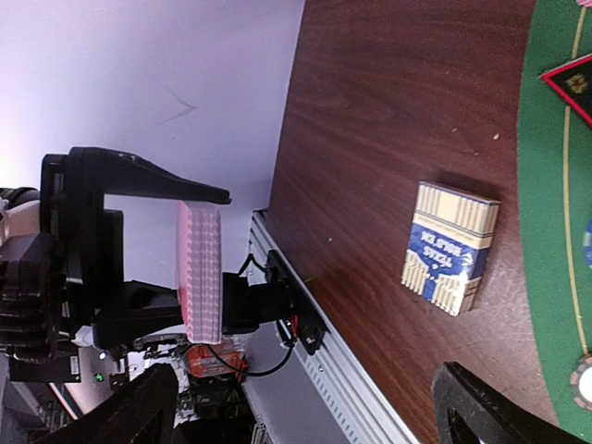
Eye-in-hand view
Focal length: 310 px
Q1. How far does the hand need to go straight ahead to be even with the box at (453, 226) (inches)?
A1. 5.1in

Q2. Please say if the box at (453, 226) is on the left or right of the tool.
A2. Right

